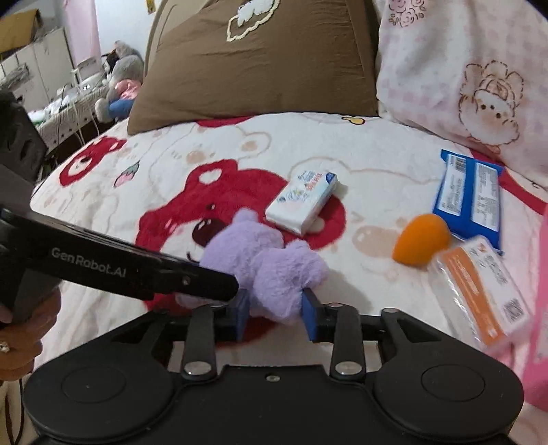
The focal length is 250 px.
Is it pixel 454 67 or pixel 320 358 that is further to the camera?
pixel 454 67

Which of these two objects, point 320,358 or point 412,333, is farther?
point 320,358

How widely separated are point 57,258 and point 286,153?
297mm

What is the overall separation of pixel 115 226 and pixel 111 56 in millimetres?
1327

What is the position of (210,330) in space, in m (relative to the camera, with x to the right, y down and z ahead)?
(-0.020, 0.031, 0.077)

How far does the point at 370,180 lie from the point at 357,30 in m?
0.261

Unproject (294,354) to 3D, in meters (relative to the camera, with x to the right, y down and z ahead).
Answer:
(0.015, 0.082, 0.163)

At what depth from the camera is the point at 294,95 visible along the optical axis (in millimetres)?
372

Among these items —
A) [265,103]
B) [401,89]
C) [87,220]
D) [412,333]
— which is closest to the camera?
[412,333]

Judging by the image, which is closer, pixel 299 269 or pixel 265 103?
pixel 299 269

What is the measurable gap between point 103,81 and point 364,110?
1428 millimetres

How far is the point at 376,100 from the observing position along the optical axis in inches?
13.10

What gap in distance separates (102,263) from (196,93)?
1.583ft

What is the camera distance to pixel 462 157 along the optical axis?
0.710 feet

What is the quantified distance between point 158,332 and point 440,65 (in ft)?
1.314

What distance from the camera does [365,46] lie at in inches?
11.65

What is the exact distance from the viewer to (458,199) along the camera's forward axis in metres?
0.194

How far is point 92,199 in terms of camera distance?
37.9 cm

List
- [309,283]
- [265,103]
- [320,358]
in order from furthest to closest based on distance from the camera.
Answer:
[265,103]
[320,358]
[309,283]

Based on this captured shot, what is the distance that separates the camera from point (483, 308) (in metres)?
0.119

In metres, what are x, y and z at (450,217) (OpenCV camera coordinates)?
(0.160, -0.017, 0.187)

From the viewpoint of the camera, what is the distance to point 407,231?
18.5 cm

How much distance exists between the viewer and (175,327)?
8.3cm
